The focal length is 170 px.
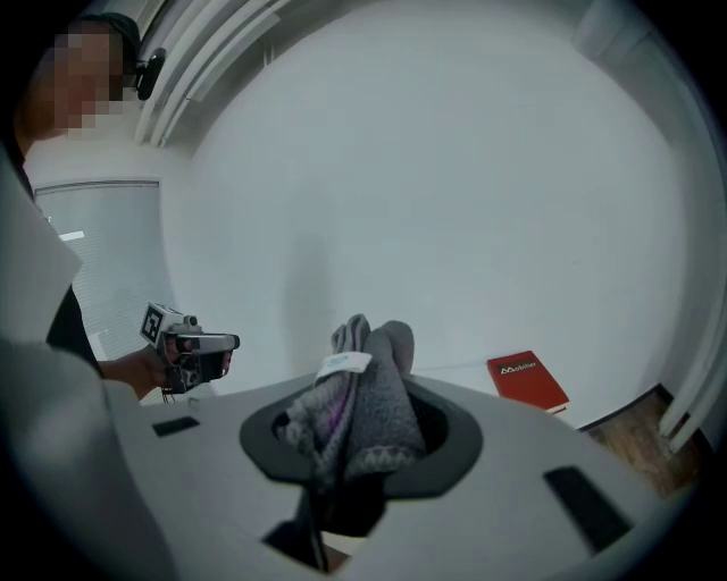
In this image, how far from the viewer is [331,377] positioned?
0.215 ft

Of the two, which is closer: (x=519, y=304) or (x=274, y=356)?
(x=519, y=304)

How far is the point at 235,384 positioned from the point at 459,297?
144.7 cm

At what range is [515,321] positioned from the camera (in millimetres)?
455

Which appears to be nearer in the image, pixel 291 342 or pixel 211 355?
pixel 211 355

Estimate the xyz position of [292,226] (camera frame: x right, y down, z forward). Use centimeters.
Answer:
(-29.9, -24.7, 65.6)

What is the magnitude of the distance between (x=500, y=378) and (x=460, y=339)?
18.2 cm

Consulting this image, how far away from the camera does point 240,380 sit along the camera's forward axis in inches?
37.13

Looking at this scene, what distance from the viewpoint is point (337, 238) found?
607 millimetres

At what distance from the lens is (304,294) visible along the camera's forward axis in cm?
70.6

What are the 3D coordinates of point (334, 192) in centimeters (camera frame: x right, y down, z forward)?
(-11.0, -34.0, 57.0)

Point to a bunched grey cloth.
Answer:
(360, 403)

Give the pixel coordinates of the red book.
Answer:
[526,380]

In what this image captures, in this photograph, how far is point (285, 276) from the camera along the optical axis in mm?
720

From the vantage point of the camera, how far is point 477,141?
374 mm

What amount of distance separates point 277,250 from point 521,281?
0.932 m

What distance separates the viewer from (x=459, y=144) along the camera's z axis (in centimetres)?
39.7

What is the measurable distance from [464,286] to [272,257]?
2.568 ft

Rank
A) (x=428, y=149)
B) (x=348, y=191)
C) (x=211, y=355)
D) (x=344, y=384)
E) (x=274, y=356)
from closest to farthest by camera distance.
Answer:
(x=344, y=384) < (x=211, y=355) < (x=428, y=149) < (x=348, y=191) < (x=274, y=356)
